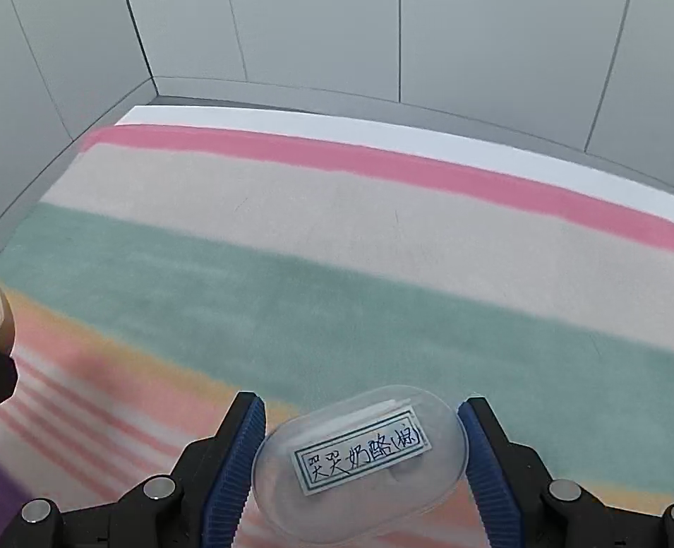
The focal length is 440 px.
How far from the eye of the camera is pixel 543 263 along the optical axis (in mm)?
238

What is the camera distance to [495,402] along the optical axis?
0.628ft

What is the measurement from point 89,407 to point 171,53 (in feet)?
4.341

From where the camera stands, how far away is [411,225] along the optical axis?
0.264m

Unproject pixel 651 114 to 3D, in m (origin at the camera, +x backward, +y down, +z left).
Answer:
(-0.709, -0.354, -0.667)

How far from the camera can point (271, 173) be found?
1.000ft

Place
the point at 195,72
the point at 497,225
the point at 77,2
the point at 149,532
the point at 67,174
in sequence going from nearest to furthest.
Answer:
the point at 149,532, the point at 497,225, the point at 67,174, the point at 77,2, the point at 195,72

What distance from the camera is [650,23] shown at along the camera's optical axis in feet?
1.869

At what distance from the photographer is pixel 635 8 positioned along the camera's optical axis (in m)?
0.566

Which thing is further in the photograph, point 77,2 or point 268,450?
point 77,2

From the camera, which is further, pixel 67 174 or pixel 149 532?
pixel 67 174

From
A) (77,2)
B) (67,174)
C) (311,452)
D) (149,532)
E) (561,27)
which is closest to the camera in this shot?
(149,532)

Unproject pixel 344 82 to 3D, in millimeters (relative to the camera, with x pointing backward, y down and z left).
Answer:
(-1049, -493, -16)

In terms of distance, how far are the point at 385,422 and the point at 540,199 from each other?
22.5cm

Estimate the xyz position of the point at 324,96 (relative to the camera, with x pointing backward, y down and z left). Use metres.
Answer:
(-1.110, -0.480, 0.037)

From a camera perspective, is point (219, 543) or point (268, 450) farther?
point (268, 450)

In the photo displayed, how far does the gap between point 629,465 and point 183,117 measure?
1.399 ft

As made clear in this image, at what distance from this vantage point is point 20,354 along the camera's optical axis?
0.229m

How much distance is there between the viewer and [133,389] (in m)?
0.211

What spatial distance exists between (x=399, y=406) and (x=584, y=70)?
0.920 metres

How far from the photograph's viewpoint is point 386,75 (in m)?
0.980

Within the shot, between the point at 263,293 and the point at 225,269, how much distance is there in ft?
0.106

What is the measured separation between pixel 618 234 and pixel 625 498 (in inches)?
6.78
